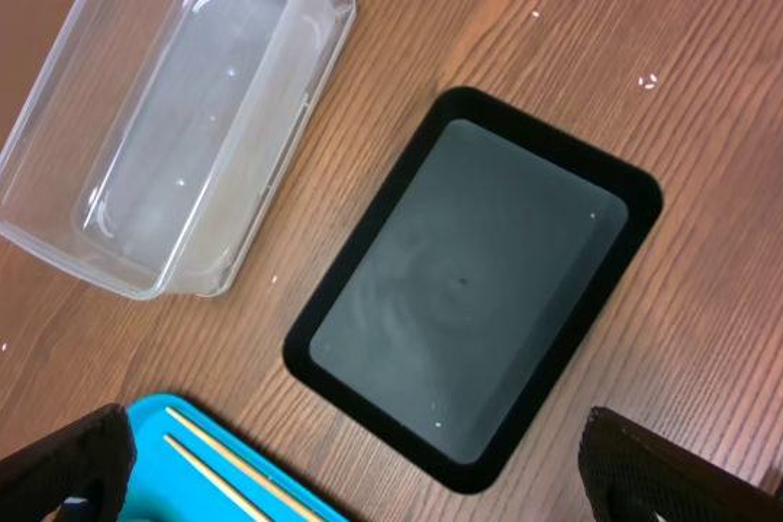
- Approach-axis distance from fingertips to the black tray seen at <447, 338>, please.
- Something like 252 mm.
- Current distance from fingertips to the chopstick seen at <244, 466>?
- 346 mm in a straight line.
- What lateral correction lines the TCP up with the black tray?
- 75 mm to the right or so.
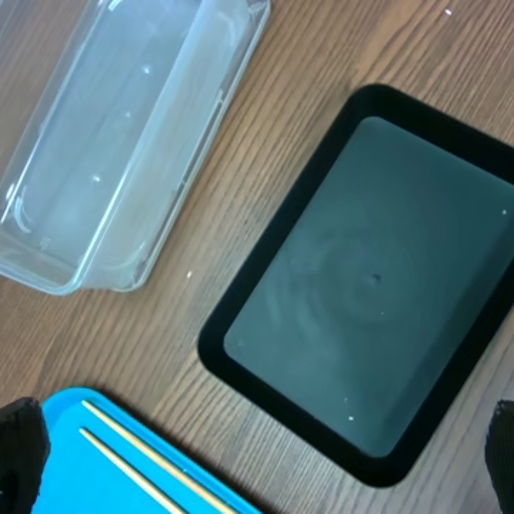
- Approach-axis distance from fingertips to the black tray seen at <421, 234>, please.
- Something like 285 mm.
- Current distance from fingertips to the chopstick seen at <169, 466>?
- 342 mm in a straight line.
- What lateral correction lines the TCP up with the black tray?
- 129 mm to the right or so.
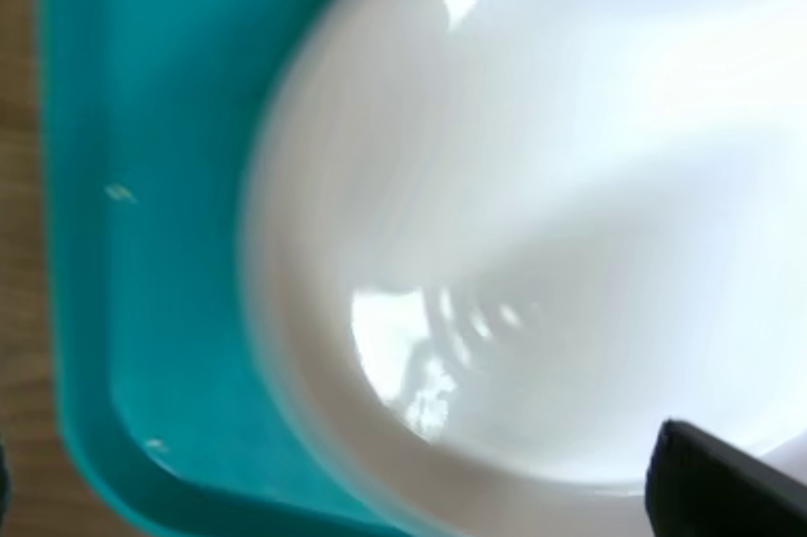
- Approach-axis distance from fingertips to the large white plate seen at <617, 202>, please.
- Something like 100 mm.
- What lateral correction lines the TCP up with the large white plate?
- 81 mm to the right or so.
